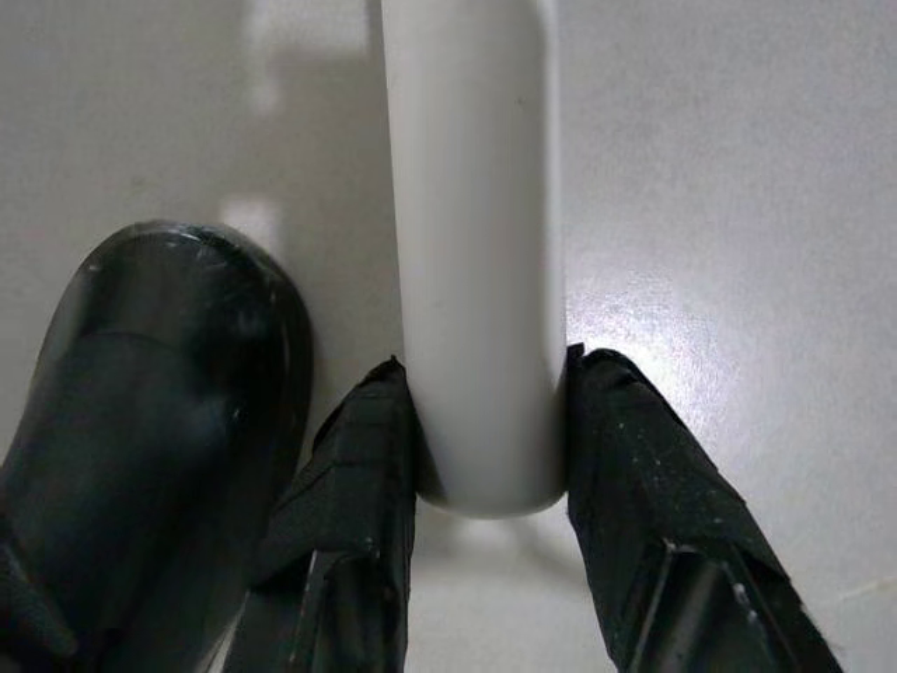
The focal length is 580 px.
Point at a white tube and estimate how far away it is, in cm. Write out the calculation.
Location: (474, 239)
Endpoints: (398, 260), (561, 253)
Size in pixels = sqrt((561 - 398)^2 + (260 - 253)^2) = 163 px
True size: about 2.3 cm
Distance = focal length * true size / size in pixels = 580 * 2.3 / 163 = 8.2 cm
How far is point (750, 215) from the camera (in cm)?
14.1
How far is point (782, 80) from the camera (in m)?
0.139
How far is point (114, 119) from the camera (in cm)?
15.0
